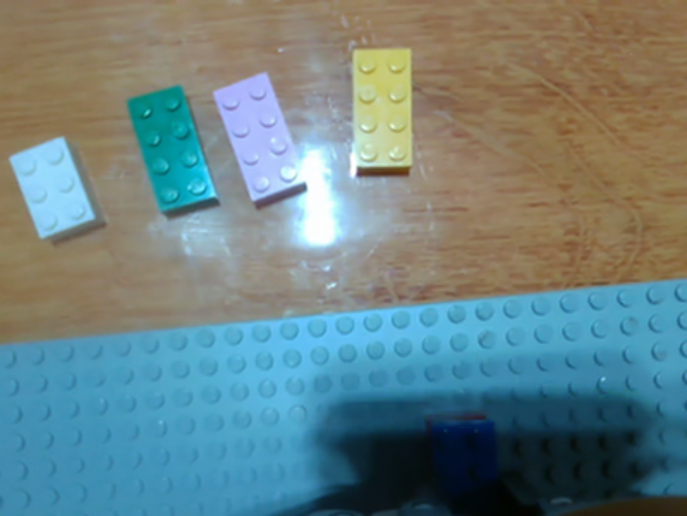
Q1. Give the true size of the yellow block near column 380, row 66 along its longest axis.
(1) 0.01 meters
(2) 0.02 meters
(3) 0.07 meters
(4) 0.03 meters
A1. (4)

Q2. check: width of the yellow block near column 380, row 66 < 0.03 meters?
(1) Yes
(2) No
A2. (1)

Q3. the depth at the yellow block near column 380, row 66?
(1) 0.22 meters
(2) 0.03 meters
(3) 0.11 meters
(4) 0.05 meters
A3. (1)

